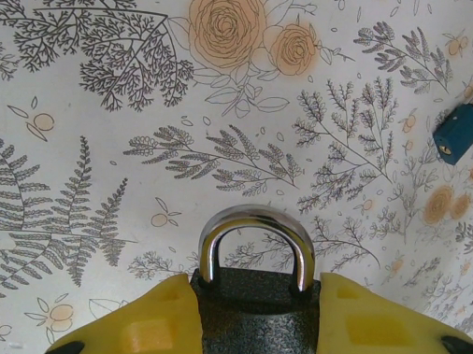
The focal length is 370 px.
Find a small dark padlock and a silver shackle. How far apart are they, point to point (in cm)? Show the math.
Small dark padlock: pixel (259, 316), depth ≈ 7.8 cm
Silver shackle: pixel (243, 216), depth ≈ 8.2 cm
Offset across the image ≈ 2.1 cm
Depth offset = 8.2 - 7.8 = 0.4 cm
Total distance = √(offset across the image² + depth offset²) = √(2.1² + 0.4²) = 2.1 cm
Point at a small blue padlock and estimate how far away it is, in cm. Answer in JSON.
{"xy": [461, 127], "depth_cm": 28.0}
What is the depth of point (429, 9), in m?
0.234
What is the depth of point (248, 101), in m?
0.193
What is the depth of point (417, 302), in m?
0.382
